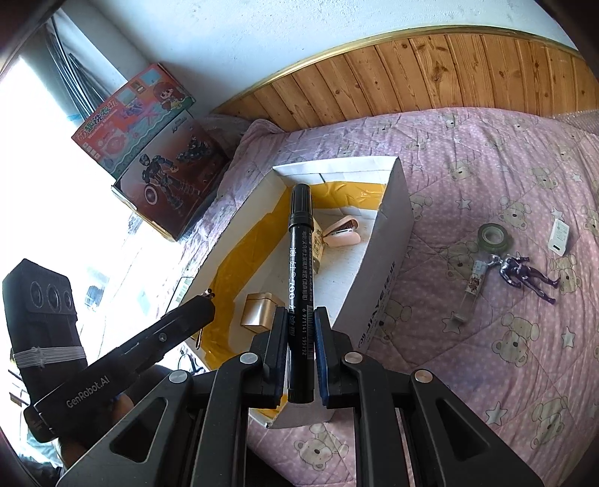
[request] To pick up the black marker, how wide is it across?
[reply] ~1.3 centimetres
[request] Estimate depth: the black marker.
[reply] ~10.6 centimetres
